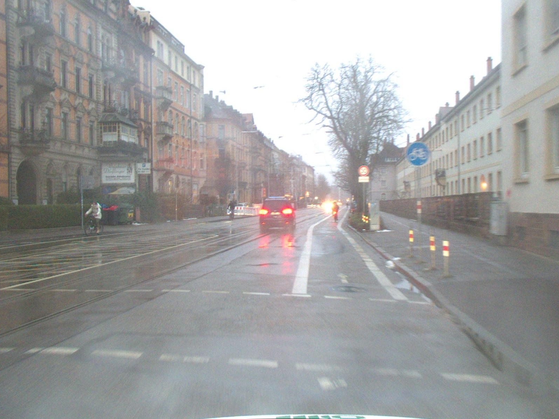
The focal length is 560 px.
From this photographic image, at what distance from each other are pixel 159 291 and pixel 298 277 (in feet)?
10.6

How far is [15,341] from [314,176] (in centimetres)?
2784

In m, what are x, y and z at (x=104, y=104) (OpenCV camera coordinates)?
(-15.03, -8.62, 48.63)

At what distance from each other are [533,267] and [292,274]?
506 cm

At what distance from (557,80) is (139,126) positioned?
48.4 m

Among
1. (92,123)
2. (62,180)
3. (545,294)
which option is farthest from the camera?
(92,123)

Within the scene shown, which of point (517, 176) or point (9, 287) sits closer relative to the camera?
point (9, 287)

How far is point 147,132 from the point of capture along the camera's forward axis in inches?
2326

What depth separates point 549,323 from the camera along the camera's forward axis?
722 cm

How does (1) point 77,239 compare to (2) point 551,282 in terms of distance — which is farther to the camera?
(1) point 77,239

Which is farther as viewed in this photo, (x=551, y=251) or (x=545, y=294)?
(x=551, y=251)

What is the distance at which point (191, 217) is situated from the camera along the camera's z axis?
175 ft

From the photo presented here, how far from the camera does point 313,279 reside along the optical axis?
1157 centimetres

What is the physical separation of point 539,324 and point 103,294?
6.77m

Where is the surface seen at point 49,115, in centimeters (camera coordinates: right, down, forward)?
(-1656, -647, 4099)

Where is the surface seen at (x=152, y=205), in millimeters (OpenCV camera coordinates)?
(-9640, -284, 42996)

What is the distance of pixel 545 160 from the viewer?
13961 mm

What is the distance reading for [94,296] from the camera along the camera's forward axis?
9.56m

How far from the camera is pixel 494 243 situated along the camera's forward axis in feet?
57.2

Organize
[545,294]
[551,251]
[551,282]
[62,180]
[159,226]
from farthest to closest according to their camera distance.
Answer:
[62,180], [159,226], [551,251], [551,282], [545,294]

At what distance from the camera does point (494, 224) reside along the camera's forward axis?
17586 mm

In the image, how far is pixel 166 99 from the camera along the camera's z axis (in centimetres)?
6232

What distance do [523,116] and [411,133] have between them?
3855 mm
